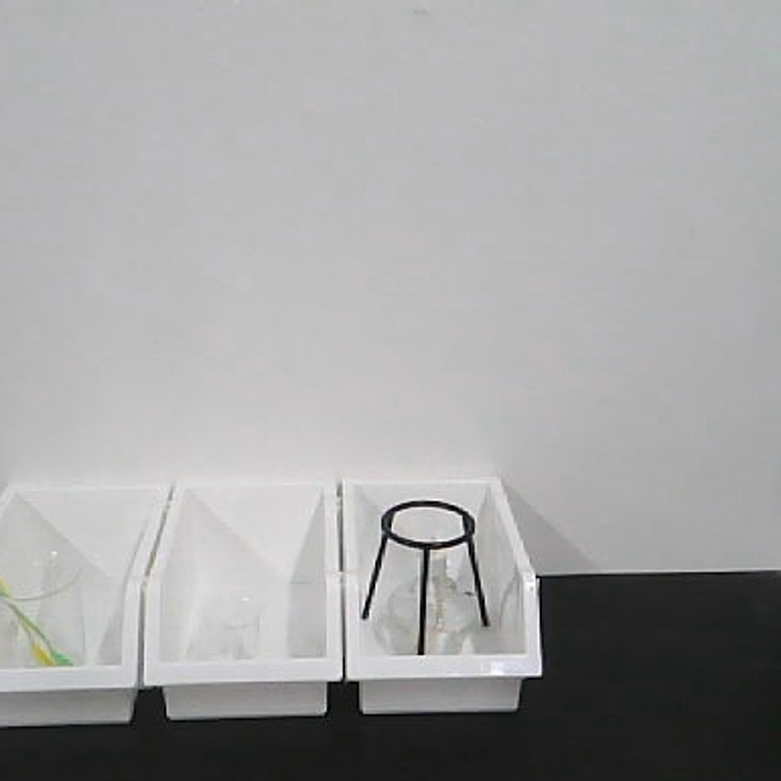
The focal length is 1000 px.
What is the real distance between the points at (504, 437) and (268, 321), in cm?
24.7
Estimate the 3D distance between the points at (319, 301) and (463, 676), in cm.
35.4
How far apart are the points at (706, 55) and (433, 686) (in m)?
0.565
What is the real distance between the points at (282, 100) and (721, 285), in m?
0.423
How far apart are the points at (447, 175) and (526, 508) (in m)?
0.327
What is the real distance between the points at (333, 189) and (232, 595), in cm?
39.9
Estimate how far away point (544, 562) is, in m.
1.005
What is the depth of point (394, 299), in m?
0.894
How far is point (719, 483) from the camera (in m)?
0.985
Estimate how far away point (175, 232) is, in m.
0.859
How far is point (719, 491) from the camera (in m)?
0.988
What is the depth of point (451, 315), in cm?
90.1
